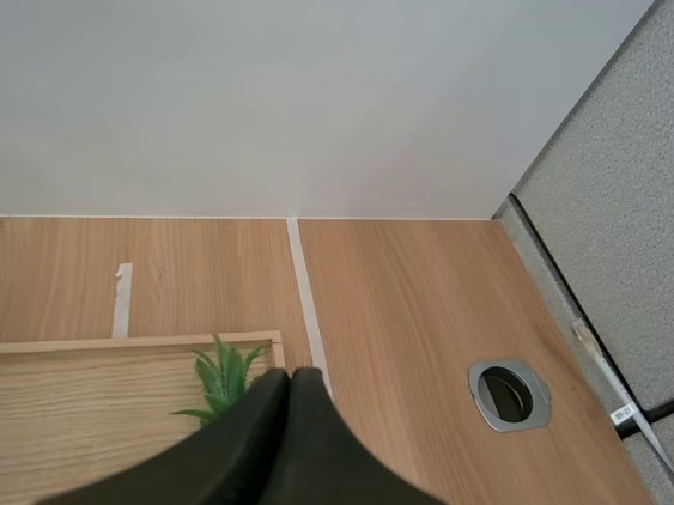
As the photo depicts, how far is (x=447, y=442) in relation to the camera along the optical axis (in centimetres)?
38.6

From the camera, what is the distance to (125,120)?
0.376 meters

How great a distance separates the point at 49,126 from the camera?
1.208ft

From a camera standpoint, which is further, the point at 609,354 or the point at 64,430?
the point at 609,354

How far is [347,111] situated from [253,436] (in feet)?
1.211

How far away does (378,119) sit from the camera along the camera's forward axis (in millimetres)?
424

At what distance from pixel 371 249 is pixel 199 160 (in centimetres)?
20.1

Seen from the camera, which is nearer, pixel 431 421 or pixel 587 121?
pixel 431 421

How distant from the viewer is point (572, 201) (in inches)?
18.91

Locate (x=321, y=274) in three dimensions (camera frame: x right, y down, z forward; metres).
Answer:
(-0.016, 0.023, 0.472)

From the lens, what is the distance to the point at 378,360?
422mm

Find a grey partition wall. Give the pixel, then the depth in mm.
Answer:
(642, 208), 404 mm

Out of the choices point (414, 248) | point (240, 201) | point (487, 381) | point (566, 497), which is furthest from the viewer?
point (414, 248)

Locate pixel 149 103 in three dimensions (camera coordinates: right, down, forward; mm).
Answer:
(-148, -117, 368)

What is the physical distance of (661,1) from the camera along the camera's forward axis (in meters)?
0.378

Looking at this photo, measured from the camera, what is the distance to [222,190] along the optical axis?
18.17 inches

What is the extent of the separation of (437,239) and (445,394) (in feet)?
0.635

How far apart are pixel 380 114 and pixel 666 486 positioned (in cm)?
40.7
